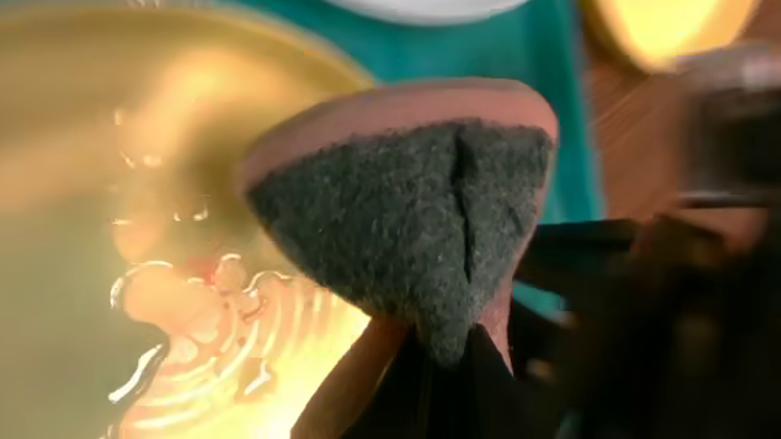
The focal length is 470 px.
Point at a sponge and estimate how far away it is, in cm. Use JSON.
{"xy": [393, 183], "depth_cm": 8.8}
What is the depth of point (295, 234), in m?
0.089
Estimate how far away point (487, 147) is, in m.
0.091
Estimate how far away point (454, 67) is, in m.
0.192
